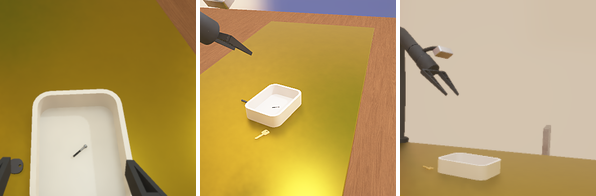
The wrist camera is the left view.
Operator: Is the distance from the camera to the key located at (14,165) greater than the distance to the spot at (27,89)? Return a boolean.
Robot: False
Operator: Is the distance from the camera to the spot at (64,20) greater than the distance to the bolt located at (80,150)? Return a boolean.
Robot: True
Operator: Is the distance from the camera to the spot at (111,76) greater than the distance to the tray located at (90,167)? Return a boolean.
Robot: True
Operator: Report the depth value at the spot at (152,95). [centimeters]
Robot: 44.2 centimeters.
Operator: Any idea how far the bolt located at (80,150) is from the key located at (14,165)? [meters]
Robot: 0.095 meters.
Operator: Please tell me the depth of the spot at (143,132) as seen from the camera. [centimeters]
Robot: 40.4 centimeters.
